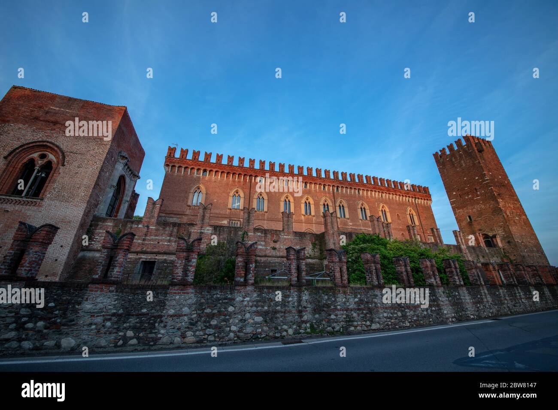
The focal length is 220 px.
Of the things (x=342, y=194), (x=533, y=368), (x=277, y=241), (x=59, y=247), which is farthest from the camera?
(x=342, y=194)

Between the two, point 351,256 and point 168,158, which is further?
point 168,158

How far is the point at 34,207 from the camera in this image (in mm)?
12188

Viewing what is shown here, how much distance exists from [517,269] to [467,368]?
63.7 feet

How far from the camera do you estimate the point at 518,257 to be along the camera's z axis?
2561 centimetres

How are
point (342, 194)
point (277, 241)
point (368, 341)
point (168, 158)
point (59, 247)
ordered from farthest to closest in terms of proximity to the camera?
point (342, 194) > point (168, 158) > point (277, 241) > point (59, 247) > point (368, 341)

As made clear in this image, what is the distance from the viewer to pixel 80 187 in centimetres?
1334

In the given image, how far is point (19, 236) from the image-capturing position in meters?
6.54

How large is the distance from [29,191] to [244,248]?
14419mm

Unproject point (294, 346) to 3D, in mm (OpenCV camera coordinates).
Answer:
(447, 4165, 6379)

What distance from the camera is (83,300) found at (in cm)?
642

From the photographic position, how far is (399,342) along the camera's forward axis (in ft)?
22.1

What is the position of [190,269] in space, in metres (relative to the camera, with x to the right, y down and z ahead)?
(-3.05, 2.23, 7.50)

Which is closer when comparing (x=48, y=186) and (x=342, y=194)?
(x=48, y=186)

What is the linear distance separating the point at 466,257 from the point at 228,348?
27357 mm

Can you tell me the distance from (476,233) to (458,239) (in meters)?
8.40

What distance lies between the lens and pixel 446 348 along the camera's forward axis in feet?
19.1

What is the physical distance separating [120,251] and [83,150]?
11470mm

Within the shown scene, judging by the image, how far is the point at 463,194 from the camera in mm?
32156

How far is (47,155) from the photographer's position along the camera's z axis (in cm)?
1359

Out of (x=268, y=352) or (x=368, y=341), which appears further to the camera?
(x=368, y=341)

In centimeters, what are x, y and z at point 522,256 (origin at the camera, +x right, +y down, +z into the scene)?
(2877, 607, 2570)

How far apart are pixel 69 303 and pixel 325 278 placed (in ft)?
31.8
